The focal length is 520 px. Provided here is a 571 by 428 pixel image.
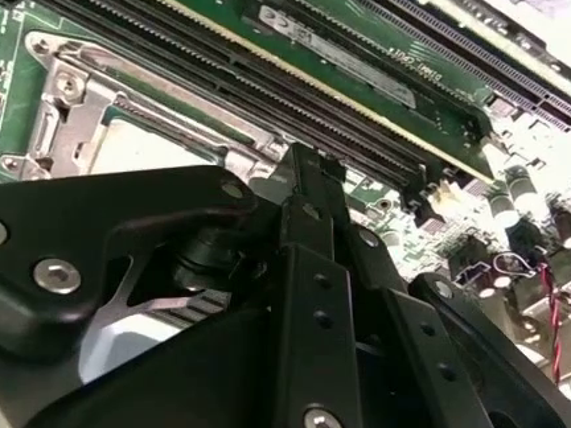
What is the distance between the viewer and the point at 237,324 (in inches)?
3.28

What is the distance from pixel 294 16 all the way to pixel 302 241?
66 mm

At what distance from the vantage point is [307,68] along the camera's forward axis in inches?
4.86

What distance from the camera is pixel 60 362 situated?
71 millimetres

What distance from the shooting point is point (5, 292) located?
0.212ft

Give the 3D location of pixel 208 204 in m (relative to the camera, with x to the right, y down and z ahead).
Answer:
(-0.015, -0.002, 0.103)

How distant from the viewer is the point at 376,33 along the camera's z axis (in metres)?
0.147

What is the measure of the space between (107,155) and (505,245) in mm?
149

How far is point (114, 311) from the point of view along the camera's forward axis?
0.314 ft

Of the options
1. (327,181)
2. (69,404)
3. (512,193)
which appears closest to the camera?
(69,404)

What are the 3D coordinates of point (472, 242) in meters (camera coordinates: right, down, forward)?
(0.070, 0.011, 0.197)

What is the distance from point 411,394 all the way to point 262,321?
1.02 inches

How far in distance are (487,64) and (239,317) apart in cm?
10.0

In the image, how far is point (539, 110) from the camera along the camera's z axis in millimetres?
147

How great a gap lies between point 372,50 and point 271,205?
57 mm

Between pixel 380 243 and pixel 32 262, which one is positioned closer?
pixel 32 262

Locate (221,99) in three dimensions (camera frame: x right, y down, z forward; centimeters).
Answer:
(-2.1, -3.7, 16.6)

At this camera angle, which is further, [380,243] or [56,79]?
[56,79]

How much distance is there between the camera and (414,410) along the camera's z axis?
0.079 m

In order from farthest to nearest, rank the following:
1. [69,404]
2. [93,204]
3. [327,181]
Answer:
[327,181]
[93,204]
[69,404]

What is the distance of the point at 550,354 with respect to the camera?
0.200 metres

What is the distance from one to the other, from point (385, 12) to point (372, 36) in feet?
0.051

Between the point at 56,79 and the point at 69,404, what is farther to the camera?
the point at 56,79
